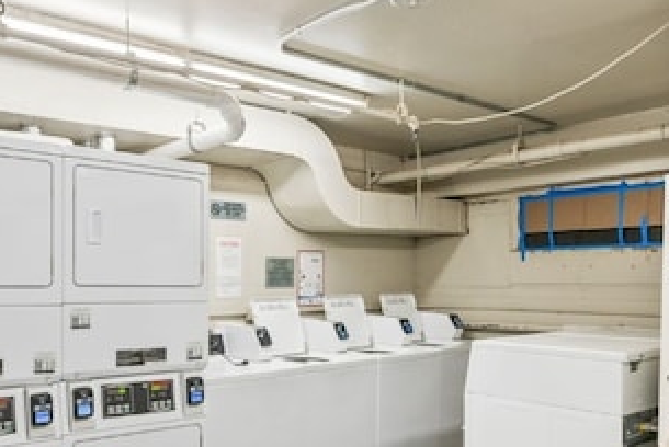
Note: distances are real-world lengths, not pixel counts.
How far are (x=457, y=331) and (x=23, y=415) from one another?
12.2 ft

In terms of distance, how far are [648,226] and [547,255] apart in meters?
0.72

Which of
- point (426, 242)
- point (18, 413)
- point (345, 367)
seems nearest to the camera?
point (18, 413)

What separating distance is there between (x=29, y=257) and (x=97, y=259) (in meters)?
0.28

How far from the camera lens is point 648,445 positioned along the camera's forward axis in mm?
2859

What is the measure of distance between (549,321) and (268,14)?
337 centimetres

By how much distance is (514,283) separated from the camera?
5.19 meters

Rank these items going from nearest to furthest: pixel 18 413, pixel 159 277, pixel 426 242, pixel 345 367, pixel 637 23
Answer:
pixel 18 413, pixel 159 277, pixel 637 23, pixel 345 367, pixel 426 242

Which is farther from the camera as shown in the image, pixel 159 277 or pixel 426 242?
pixel 426 242

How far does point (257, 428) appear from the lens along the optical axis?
323cm

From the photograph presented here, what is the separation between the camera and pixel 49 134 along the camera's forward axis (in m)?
2.97

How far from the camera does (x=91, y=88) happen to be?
2894 millimetres

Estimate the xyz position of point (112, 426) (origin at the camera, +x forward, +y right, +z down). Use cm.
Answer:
(232, -89, 82)

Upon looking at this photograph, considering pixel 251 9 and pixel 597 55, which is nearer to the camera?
pixel 251 9

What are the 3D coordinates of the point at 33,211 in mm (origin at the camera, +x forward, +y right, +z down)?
(2165, -1119, -48)

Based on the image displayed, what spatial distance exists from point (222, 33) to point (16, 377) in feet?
5.74

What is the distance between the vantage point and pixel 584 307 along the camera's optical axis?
15.8 ft

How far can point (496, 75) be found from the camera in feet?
12.1

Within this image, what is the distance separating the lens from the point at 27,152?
7.11 feet

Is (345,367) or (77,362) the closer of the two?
(77,362)

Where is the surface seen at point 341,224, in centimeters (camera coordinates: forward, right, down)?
(453, 1, 2)

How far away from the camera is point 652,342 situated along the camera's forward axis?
3.10 metres

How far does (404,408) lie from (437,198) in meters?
1.94
